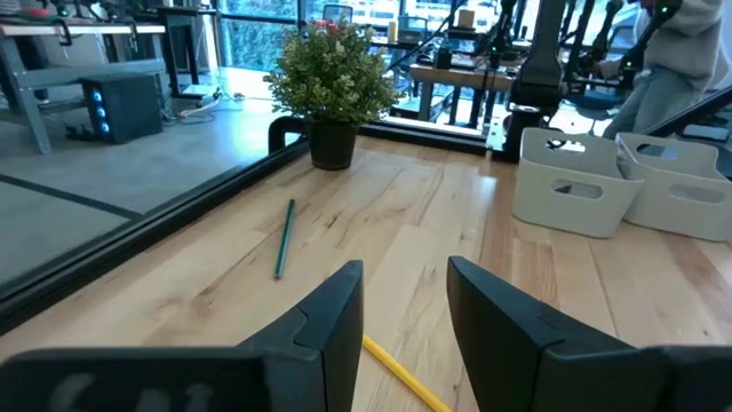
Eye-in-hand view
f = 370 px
If a ripple spread out evenly in all directions from the camera, which object would it pass first, the yellow pencil @ column 380, row 354 or the teal-green stick @ column 291, row 206?

the yellow pencil

In OpenGL-style texture coordinates with v = 0 at the bottom of the image, which has the greater v, the yellow pencil @ column 380, row 354 or the teal-green stick @ column 291, row 206?

the teal-green stick

Sorting the teal-green stick @ column 291, row 206 and the yellow pencil @ column 380, row 354 by pixel row counted from the top, largest first, which ends up first in the list: the teal-green stick @ column 291, row 206 or the yellow pencil @ column 380, row 354?

the yellow pencil

For the yellow pencil @ column 380, row 354 and the teal-green stick @ column 291, row 206 to be equally far from the camera by moving only the yellow pencil @ column 380, row 354, should the yellow pencil @ column 380, row 354 go away from the camera or toward the camera?

away from the camera

